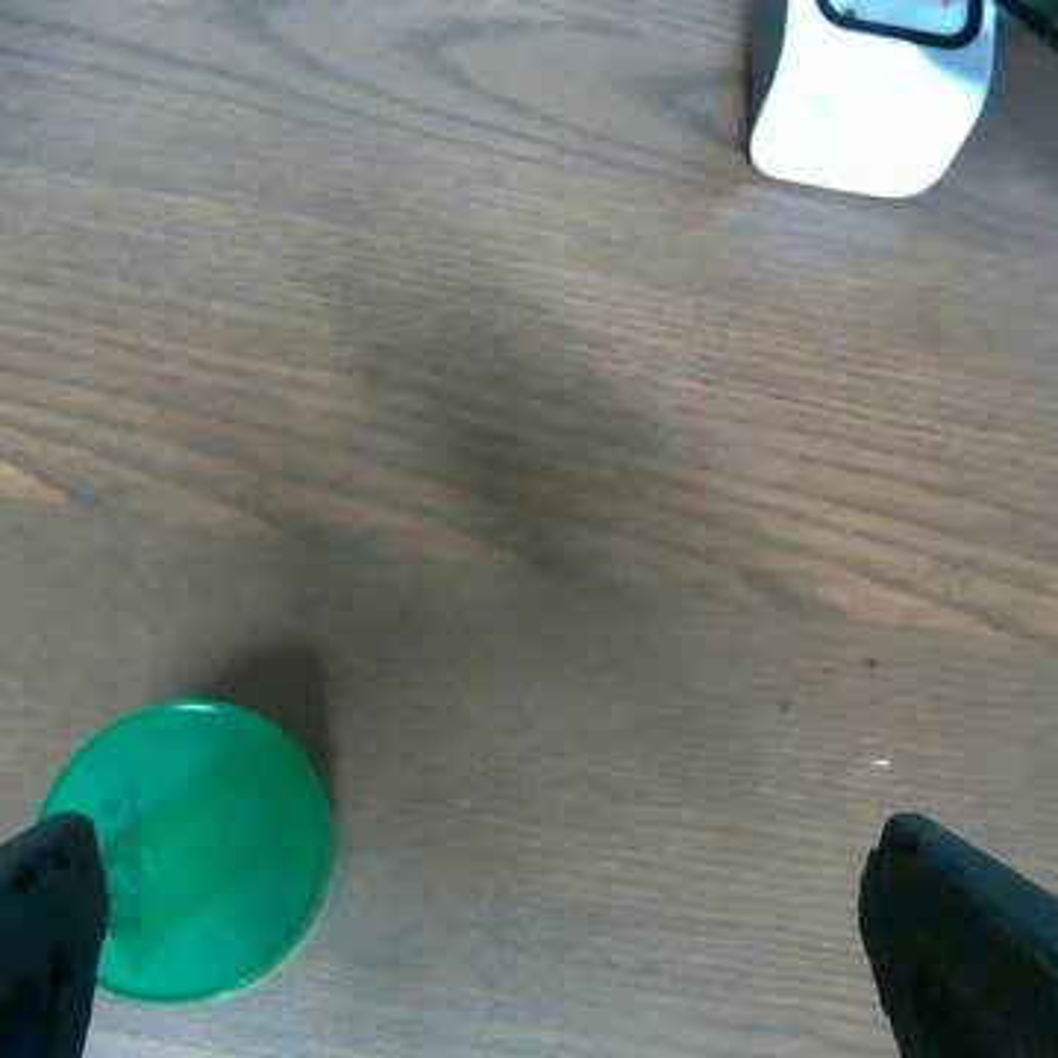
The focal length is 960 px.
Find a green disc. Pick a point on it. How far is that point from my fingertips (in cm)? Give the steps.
Where the fingertips would meet: at (468, 868), depth ~ 9.5 cm
Green disc: at (192, 783), depth ~ 21.1 cm
Ahead = object depth - fingertip depth = 21.1 - 9.5 = 11.6 cm
Right of the fingertips ~ -6.2 cm
Down from the fingertips ~ 2.2 cm
Total distance = sqrt(ahead**2 + right**2 + down**2) = sqrt(11.6**2 + (-6.2)**2 + 2.2**2) = 13.3 cm
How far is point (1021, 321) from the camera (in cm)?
41.5
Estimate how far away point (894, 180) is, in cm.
42.1
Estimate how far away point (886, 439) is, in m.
0.38
